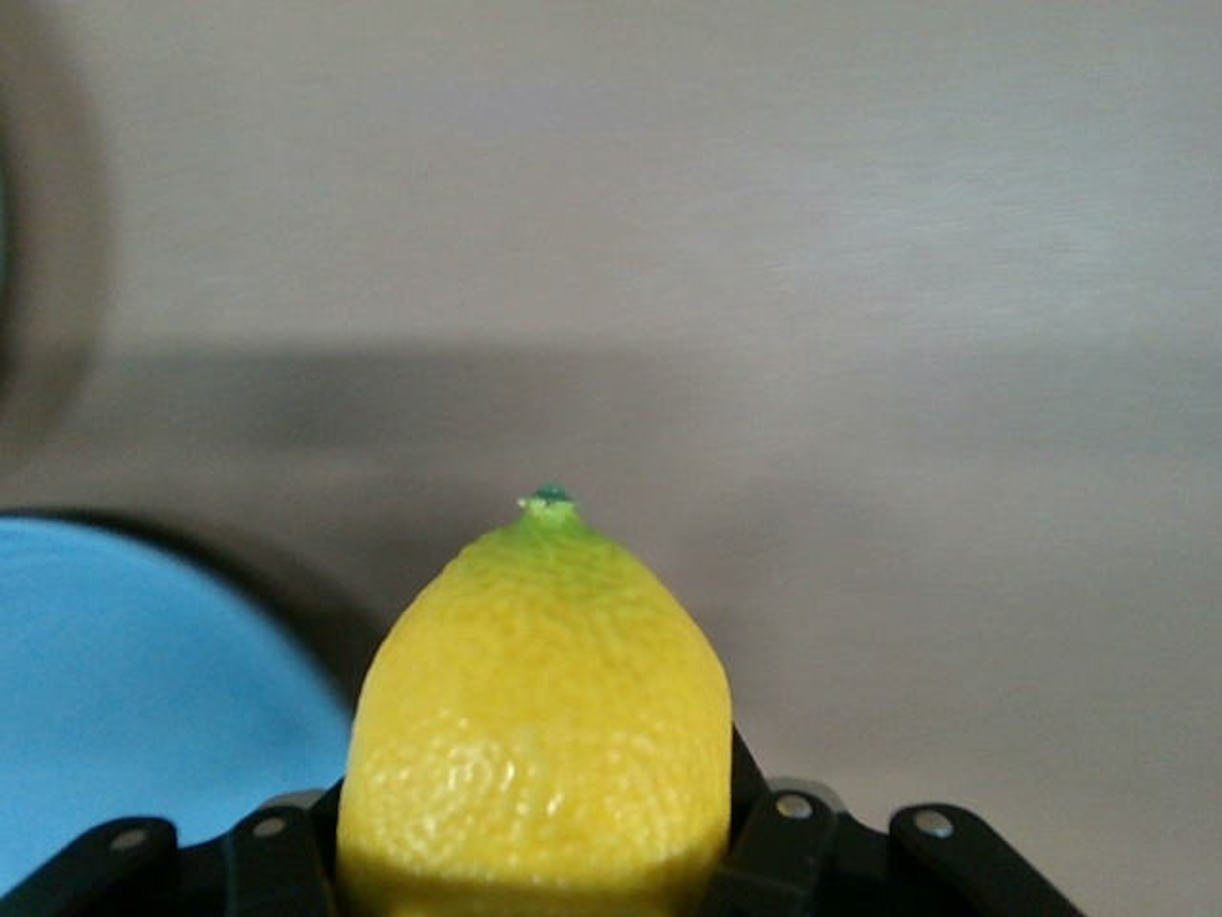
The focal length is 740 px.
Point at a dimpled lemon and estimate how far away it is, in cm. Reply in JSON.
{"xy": [541, 753], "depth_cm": 9.4}
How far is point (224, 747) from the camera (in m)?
0.22
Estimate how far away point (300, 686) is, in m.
0.22
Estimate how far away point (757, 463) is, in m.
0.21
